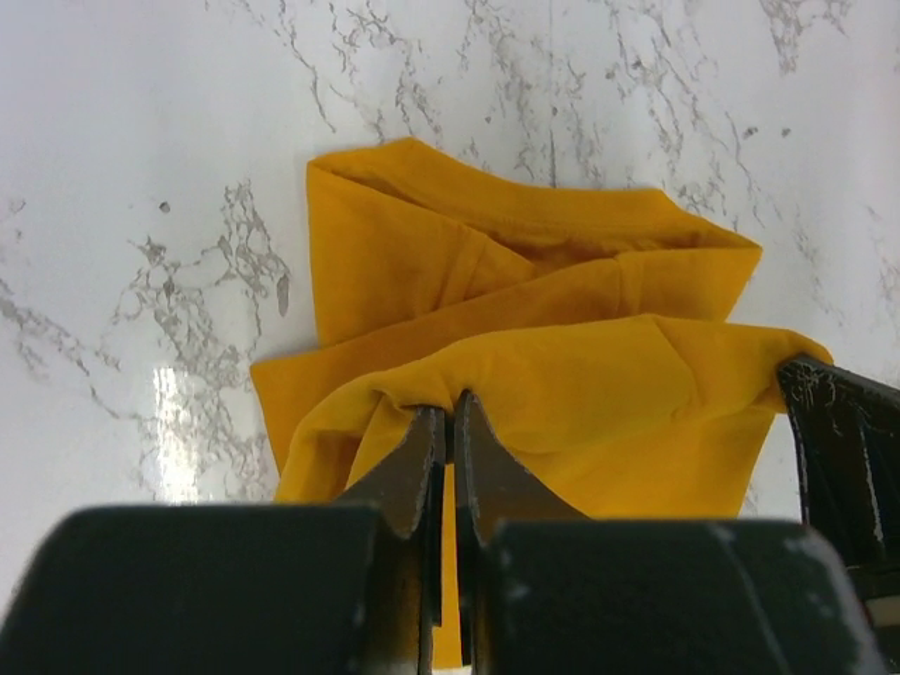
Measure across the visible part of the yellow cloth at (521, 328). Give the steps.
True span: about 20.9 cm
Endpoints: (316, 318), (815, 344)
Span in the image = sqrt((815 - 316)^2 + (344 - 318)^2) = 500 px
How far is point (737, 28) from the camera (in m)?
0.310
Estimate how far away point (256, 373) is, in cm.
24.7
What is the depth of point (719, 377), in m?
0.216
